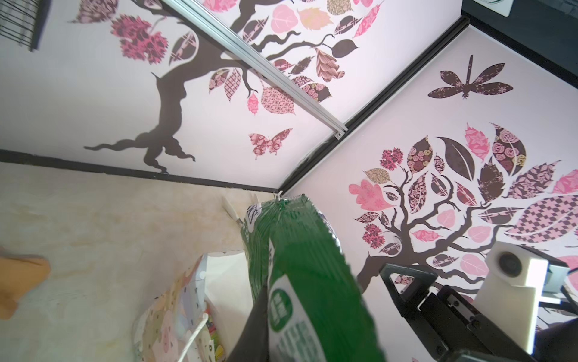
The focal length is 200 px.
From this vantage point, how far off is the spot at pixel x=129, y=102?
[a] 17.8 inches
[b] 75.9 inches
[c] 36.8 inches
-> a
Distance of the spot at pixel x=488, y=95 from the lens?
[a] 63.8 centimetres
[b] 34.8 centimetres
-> a
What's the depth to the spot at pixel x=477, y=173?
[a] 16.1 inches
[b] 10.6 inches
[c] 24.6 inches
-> c
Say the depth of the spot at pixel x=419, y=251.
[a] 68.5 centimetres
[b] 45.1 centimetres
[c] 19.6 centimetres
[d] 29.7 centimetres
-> a
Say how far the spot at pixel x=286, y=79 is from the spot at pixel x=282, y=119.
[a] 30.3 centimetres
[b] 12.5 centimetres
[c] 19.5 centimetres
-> c
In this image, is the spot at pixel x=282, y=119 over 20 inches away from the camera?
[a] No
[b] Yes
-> b
